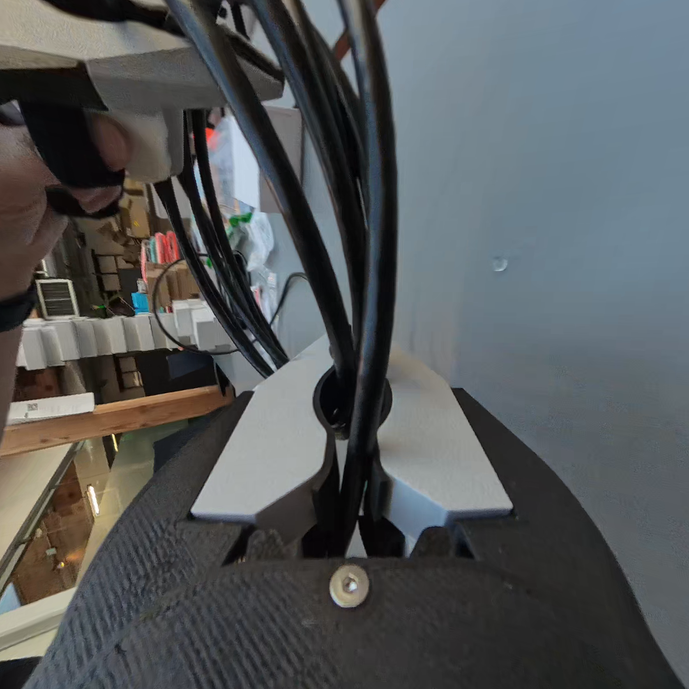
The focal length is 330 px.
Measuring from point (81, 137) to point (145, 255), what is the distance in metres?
2.521

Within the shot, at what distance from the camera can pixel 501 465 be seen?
0.071 meters

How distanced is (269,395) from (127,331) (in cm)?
172.0

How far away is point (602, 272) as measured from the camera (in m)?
0.137

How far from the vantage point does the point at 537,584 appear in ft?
0.167

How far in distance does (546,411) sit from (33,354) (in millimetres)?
1763

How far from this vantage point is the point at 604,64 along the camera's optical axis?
131 mm

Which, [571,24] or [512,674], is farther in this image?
[571,24]

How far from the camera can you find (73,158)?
140mm

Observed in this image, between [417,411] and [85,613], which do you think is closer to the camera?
[85,613]

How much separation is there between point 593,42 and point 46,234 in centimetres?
27.9

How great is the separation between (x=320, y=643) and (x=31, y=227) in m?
0.228

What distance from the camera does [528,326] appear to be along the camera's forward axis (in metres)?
0.169

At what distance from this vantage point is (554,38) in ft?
0.481

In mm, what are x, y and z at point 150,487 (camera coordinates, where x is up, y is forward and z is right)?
(-30, 70, -40)

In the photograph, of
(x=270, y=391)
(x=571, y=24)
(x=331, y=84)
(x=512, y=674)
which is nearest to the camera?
(x=512, y=674)

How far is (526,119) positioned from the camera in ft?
0.526

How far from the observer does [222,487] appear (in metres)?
0.069

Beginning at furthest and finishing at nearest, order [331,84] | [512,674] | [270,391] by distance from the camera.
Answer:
[270,391] > [331,84] > [512,674]

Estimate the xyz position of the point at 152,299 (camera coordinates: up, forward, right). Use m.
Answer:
(0.196, 1.556, -0.870)

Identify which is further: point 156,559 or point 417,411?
point 417,411

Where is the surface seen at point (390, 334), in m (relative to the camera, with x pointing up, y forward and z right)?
(0.002, 0.071, 0.010)

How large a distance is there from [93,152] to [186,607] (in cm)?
16.6
